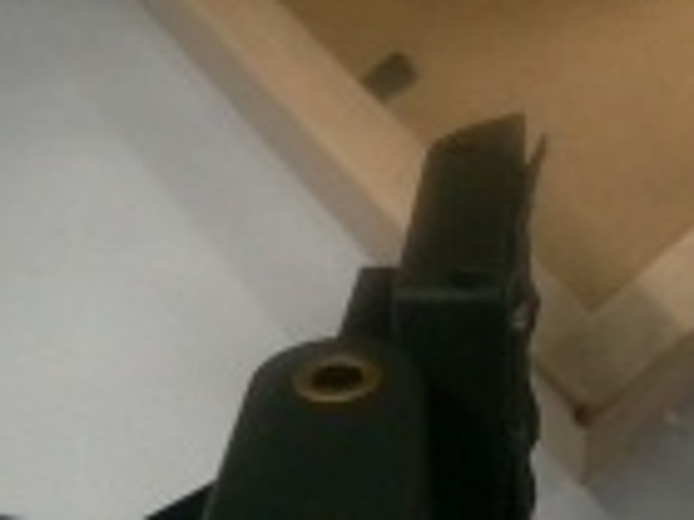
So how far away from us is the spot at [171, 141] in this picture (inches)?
Close to 6.6 in.
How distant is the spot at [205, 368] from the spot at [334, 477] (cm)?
Looks like 8.6 cm.
